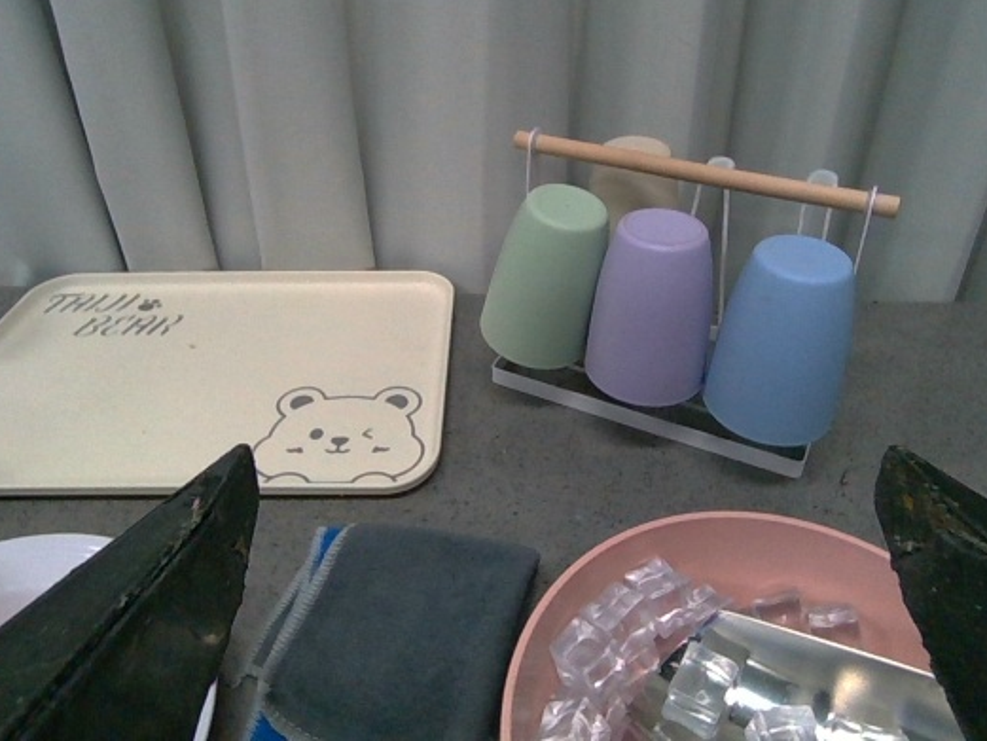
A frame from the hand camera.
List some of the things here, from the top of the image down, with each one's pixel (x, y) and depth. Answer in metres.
1. beige cup: [622, 192], 0.542 m
2. green cup: [540, 294], 0.473 m
3. purple cup: [648, 340], 0.444 m
4. blue cup: [779, 357], 0.411 m
5. cup drying rack: [688, 423], 0.507 m
6. pink bowl: [745, 556], 0.335 m
7. clear plastic ice cube: [656, 578], 0.319 m
8. clear plastic ice cube: [698, 605], 0.313 m
9. clear plastic ice cube: [783, 607], 0.324 m
10. clear plastic ice cube: [620, 611], 0.309 m
11. clear plastic ice cube: [838, 622], 0.316 m
12. dark gray cloth: [396, 633], 0.375 m
13. clear plastic ice cube: [586, 658], 0.298 m
14. clear plastic ice cube: [696, 702], 0.282 m

